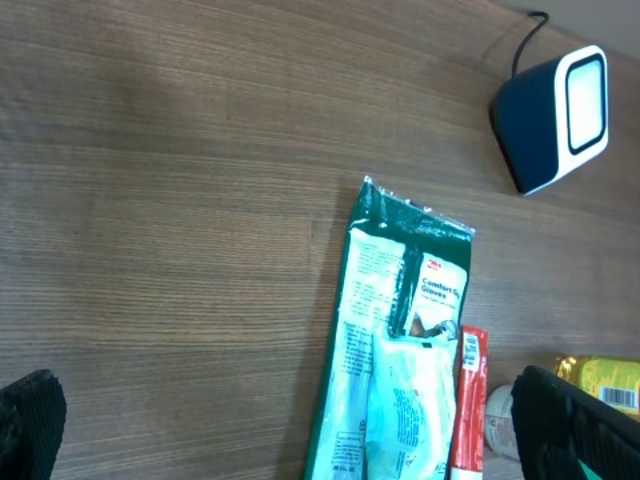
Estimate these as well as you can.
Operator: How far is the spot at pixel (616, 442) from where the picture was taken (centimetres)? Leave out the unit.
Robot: 6.8
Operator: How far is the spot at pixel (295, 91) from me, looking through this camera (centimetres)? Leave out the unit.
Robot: 36.4
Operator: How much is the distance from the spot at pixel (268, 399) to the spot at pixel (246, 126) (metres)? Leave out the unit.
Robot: 0.209
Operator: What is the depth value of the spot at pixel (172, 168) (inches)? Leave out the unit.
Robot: 12.1
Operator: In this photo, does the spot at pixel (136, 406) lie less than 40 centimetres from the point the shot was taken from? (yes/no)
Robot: Yes
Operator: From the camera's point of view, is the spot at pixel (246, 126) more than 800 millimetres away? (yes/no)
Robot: No
